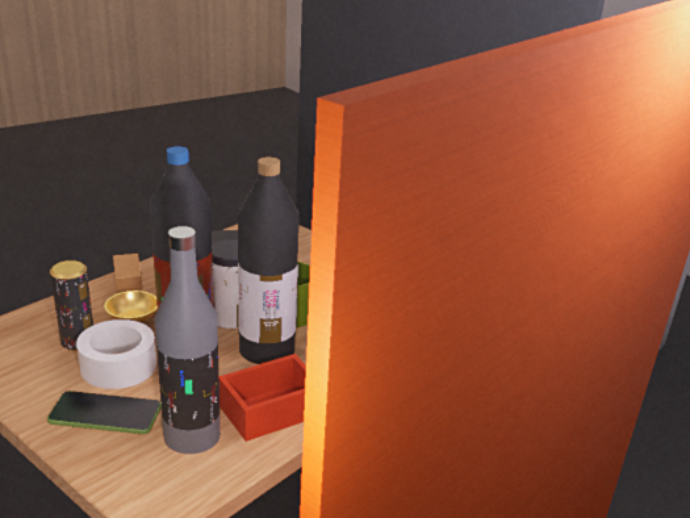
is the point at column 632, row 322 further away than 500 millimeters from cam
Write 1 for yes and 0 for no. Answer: 1
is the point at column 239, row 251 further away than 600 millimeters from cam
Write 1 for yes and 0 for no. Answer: 1
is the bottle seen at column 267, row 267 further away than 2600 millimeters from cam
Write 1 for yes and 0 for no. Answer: 0
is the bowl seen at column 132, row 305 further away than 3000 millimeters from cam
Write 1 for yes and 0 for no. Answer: 0
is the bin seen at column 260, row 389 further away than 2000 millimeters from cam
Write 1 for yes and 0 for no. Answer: 0
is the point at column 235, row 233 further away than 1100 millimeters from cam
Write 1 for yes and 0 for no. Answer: 1
